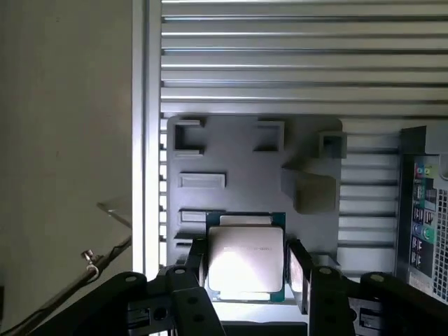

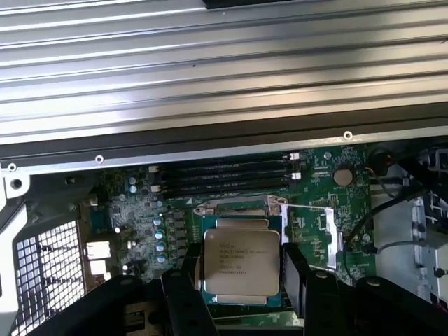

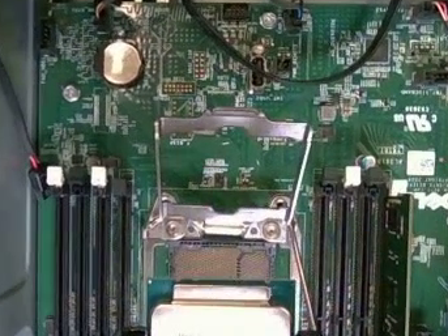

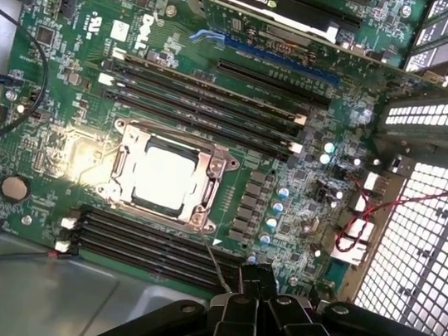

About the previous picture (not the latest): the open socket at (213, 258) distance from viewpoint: 24.4 cm.
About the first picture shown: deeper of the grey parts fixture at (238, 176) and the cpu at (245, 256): The grey parts fixture.
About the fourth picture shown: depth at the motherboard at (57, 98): 25.9 cm.
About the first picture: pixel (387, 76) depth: 33.1 cm.
